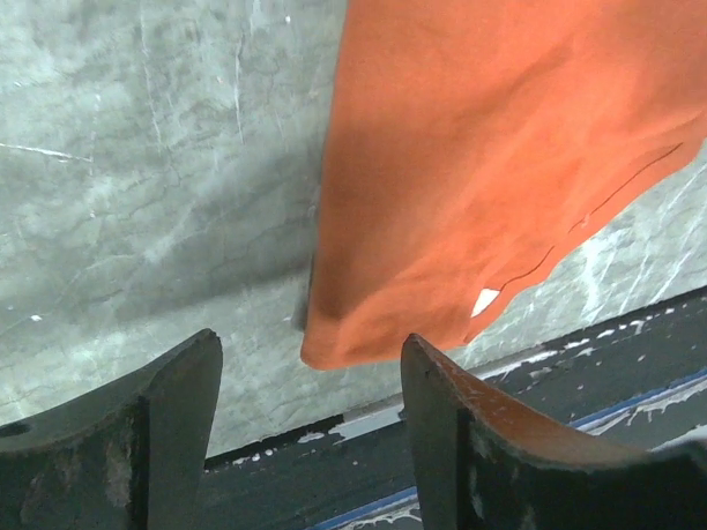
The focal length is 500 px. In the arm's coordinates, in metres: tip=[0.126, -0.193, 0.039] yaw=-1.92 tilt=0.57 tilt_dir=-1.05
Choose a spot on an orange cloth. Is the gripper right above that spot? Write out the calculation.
Orange cloth: pixel (519, 110)
Spot straight below the gripper: (277, 291)
Offset right in the image ≈ 0.079 m
Offset up in the image ≈ 0.061 m
Image right, in the arm's axes = (cos(yaw), sin(yaw)) = (cos(-1.92), sin(-1.92)) = (-0.342, -0.940)
Image up, in the arm's axes = (-sin(yaw), cos(yaw)) = (0.940, -0.342)
Move = offset right · image right + offset up · image up = 0.079 · (-0.342, -0.940) + 0.061 · (0.940, -0.342) = (0.030, -0.095) m
New position = tip + move = (0.126, -0.193) + (0.030, -0.095) = (0.156, -0.288) m
Distance to move = √(0.030² + (-0.095)²) = 0.100 m
Lined up (within 0.02 m)? 0.100 ≥ 0.02, so no
